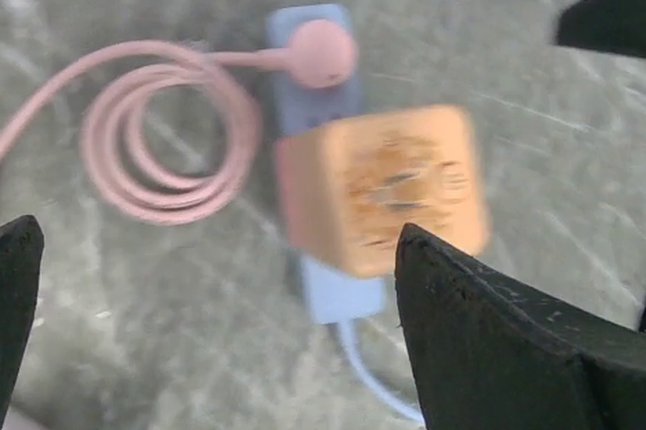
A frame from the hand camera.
Suppose the light blue socket block at (x=343, y=297) and the tan socket block at (x=379, y=171) were aligned directly in front of the lens, one behind the other. Which would hide the other, the tan socket block at (x=379, y=171) or the light blue socket block at (x=343, y=297)? The tan socket block
Assuming the light blue socket block at (x=343, y=297) and the tan socket block at (x=379, y=171) were identical in real size, which would cover fewer pixels, the tan socket block at (x=379, y=171) or the light blue socket block at (x=343, y=297)? The light blue socket block
Is 'go right' good advice for getting the gripper to the light blue socket block at (x=343, y=297), judging by the camera view? Yes
